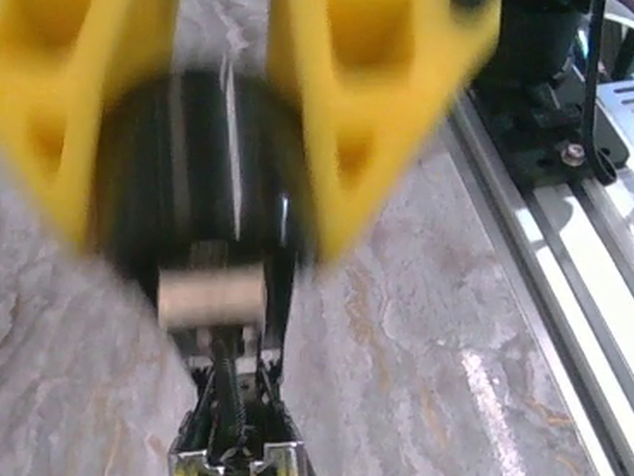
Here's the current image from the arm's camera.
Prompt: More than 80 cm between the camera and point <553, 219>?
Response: No.

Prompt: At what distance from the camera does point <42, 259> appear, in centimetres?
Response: It's 38.4 cm away.

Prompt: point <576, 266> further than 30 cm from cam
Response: Yes.

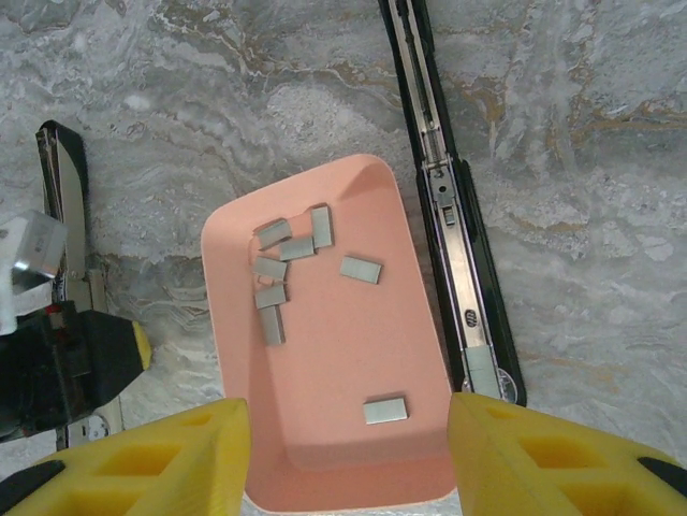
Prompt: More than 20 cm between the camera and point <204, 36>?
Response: Yes.

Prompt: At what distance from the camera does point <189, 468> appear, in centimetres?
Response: It's 6.3 cm away.

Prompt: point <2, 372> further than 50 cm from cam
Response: No.

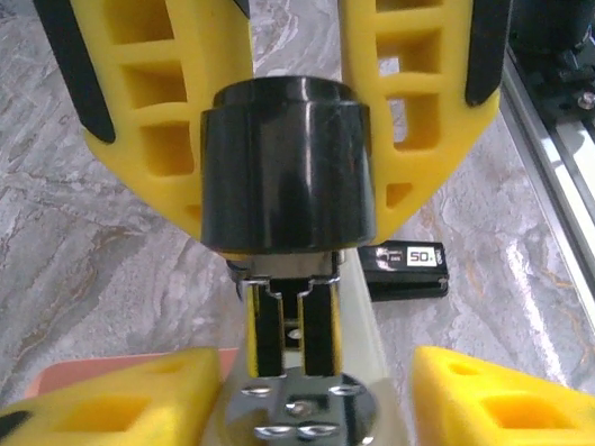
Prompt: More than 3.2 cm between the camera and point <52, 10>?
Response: Yes.

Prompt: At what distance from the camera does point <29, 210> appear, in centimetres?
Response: It's 42.2 cm away.

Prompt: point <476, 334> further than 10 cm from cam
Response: Yes.

